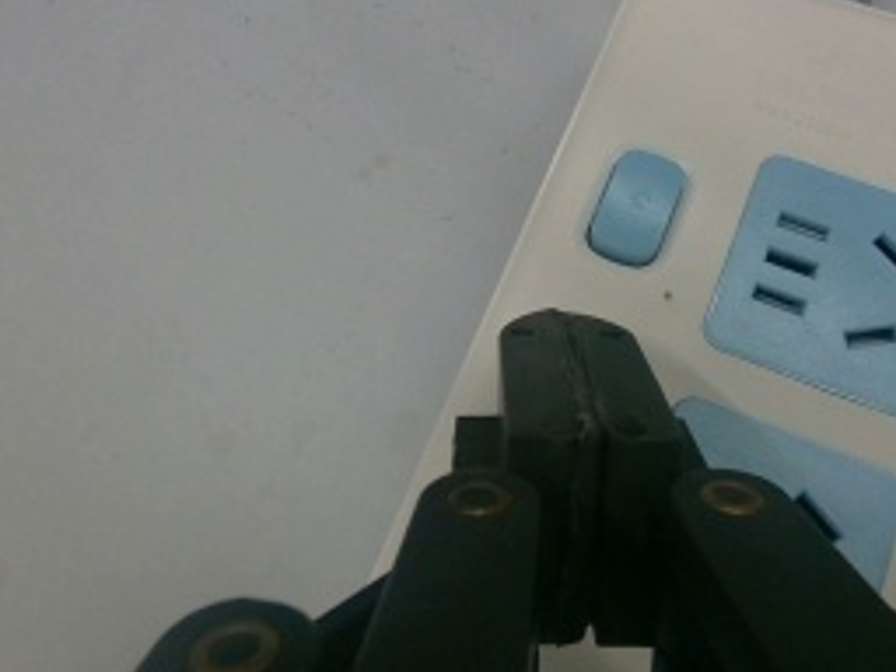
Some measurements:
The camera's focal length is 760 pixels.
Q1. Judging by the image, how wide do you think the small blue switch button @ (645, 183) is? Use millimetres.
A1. I'd say 11 mm.

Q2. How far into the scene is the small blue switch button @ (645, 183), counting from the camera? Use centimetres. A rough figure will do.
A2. Close to 12 cm.

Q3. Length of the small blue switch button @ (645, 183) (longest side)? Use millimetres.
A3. Around 19 mm long.

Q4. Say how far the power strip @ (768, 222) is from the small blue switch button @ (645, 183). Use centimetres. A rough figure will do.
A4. About 2 cm.

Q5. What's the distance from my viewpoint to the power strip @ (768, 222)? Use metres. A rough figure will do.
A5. I'd say 0.12 m.

